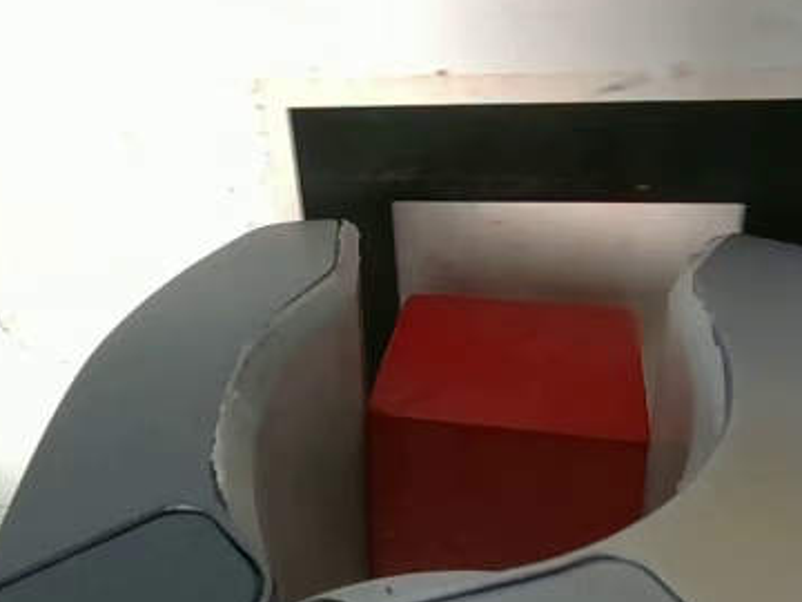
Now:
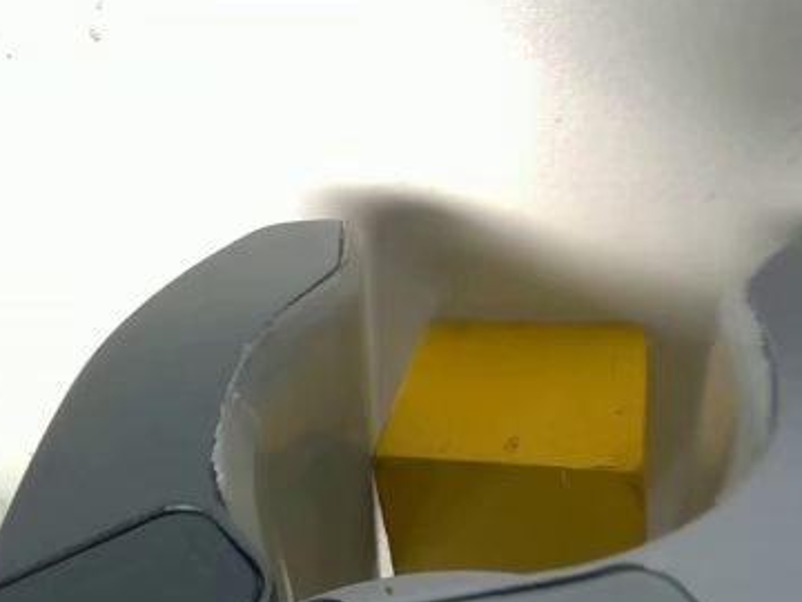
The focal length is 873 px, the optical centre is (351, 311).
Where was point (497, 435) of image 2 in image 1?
moved
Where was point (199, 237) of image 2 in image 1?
out of view
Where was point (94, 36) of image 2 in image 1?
out of view
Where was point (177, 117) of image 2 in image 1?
out of view
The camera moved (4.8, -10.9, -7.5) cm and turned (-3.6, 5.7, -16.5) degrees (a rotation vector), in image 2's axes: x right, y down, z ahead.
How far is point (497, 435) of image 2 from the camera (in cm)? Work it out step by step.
Match in image 1: it moved, so can't triangulate
Depth ≈ 13.3 cm
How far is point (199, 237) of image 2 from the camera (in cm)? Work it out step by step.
Match in image 1: out of view, so can't triangulate
Depth ≈ 17.2 cm
